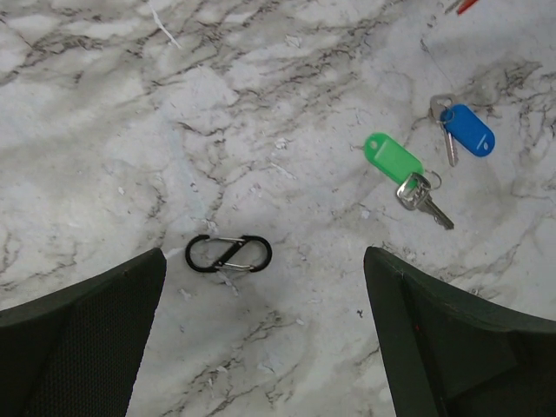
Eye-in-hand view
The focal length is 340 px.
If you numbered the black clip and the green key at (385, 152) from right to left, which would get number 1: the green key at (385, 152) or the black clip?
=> The green key.
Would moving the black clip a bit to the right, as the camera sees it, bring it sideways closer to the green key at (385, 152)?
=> Yes.
